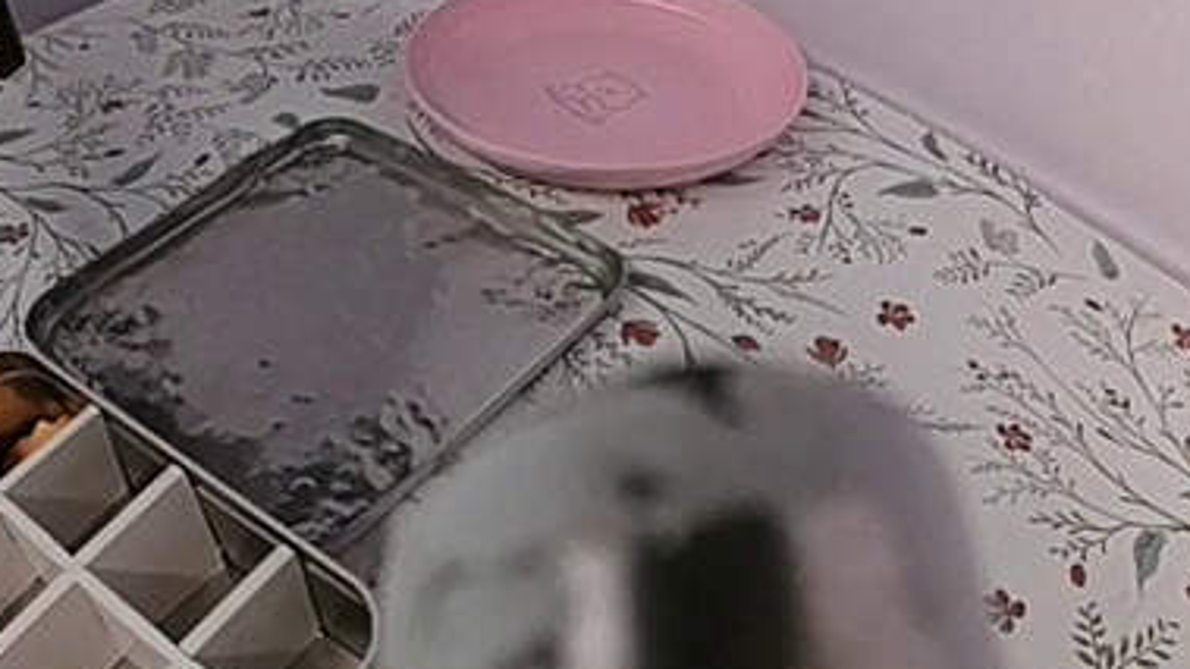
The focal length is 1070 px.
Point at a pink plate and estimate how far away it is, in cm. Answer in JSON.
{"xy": [585, 73], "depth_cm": 52.3}
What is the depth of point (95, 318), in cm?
39.4
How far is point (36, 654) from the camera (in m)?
0.26
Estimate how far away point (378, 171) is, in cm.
46.5
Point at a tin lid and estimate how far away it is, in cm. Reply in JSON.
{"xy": [340, 309], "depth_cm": 40.5}
